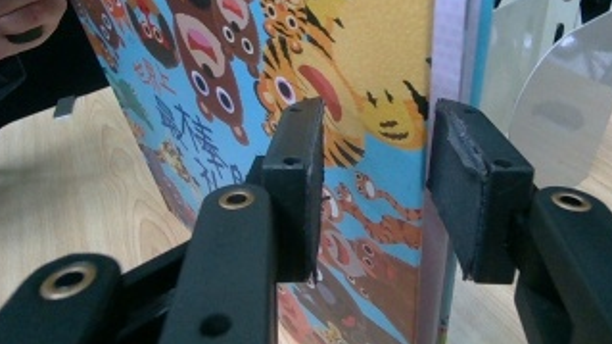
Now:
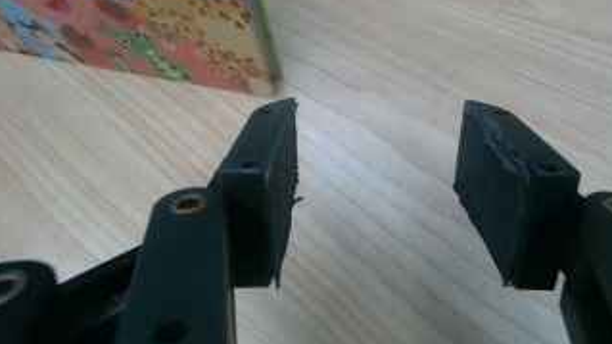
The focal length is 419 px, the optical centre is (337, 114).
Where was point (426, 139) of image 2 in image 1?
out of view
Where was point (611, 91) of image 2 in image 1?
out of view
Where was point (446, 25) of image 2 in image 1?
out of view
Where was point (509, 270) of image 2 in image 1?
on the gripper
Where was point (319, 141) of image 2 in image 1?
out of view
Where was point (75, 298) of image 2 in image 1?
on the gripper
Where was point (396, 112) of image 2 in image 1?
out of view
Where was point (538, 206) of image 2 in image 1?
on the gripper
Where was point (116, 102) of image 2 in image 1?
out of view
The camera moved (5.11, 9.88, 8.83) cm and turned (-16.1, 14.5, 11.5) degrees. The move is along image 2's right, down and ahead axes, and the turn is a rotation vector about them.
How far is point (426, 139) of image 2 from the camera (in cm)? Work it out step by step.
Same point in image 1: out of view, so can't triangulate
Estimated depth: about 17.1 cm
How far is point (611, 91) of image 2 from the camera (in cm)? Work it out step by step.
Same point in image 1: out of view, so can't triangulate
Estimated depth: about 17.9 cm
